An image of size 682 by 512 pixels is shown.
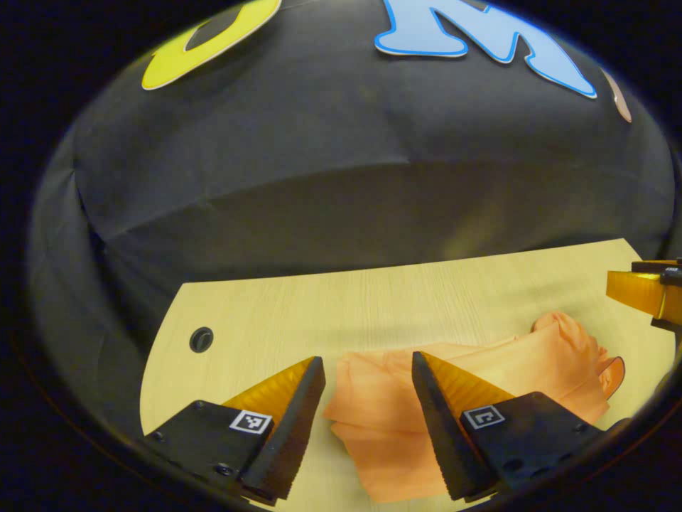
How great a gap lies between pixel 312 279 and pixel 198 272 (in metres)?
0.31

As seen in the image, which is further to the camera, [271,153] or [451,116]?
[271,153]

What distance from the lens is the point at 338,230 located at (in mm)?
420

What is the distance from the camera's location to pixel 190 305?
0.49 m

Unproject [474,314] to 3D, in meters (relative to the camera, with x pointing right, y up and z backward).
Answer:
(0.233, -0.117, -0.336)

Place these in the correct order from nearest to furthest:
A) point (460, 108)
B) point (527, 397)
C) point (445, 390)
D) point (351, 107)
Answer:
point (527, 397) < point (445, 390) < point (460, 108) < point (351, 107)

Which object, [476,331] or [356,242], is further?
[356,242]

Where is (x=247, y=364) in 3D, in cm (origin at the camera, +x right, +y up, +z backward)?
(-17.6, -22.0, -34.7)

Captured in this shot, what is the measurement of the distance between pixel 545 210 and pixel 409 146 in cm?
33.5

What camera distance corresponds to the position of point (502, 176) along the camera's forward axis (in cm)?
30.3

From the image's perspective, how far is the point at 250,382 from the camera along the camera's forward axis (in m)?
0.32

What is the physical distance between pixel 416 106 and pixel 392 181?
0.15 meters

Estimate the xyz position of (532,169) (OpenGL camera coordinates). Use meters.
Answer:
(0.345, 0.187, -0.277)

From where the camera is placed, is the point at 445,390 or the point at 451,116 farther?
the point at 451,116

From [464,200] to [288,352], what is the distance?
1.433 feet

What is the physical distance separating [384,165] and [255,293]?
1.326 ft

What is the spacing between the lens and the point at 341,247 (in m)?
0.44

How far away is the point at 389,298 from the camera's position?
41.4 centimetres

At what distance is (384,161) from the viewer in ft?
1.12

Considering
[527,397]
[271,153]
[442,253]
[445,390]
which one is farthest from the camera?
[442,253]

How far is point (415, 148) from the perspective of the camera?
314 millimetres

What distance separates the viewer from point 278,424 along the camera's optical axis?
0.226 feet

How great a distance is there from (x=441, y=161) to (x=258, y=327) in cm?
48.1
